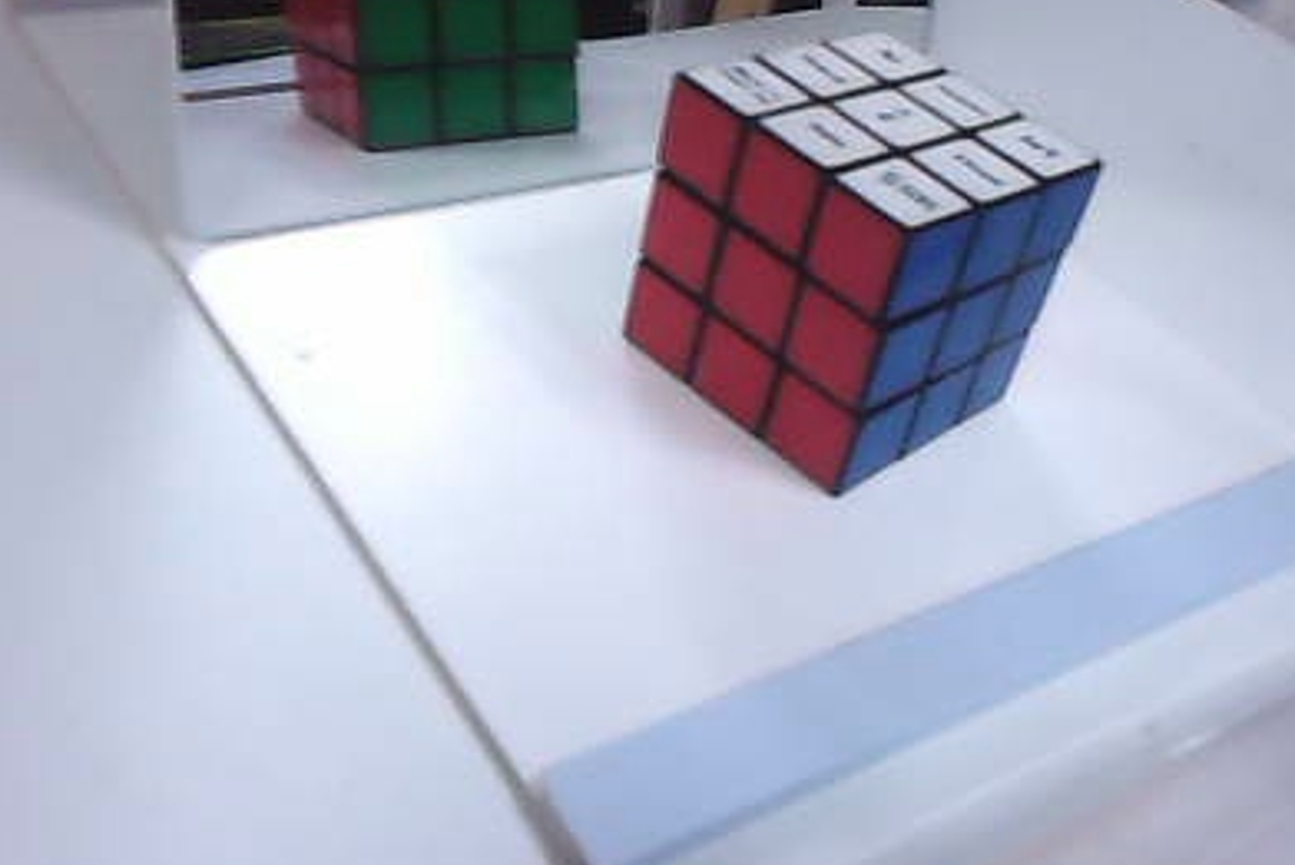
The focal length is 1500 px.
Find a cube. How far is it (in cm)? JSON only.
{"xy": [856, 230], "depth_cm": 24.5}
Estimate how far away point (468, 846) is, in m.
0.195
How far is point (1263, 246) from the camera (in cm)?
39.5
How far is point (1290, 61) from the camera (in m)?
0.518
